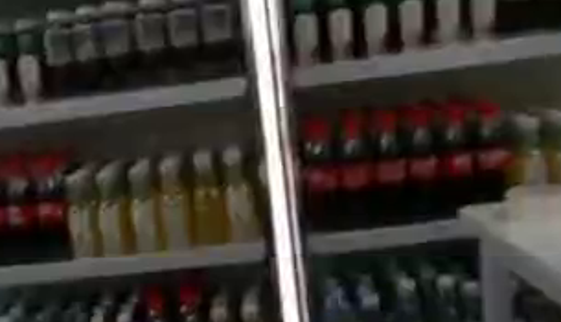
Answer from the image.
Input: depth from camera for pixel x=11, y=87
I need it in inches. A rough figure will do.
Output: 52
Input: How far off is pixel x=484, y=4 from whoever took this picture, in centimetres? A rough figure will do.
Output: 133
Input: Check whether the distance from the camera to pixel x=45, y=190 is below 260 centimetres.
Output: yes
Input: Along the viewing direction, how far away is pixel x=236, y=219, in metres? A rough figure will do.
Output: 1.32
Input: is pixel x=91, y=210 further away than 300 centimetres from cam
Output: no
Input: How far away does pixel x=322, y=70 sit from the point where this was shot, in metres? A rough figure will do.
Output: 1.28
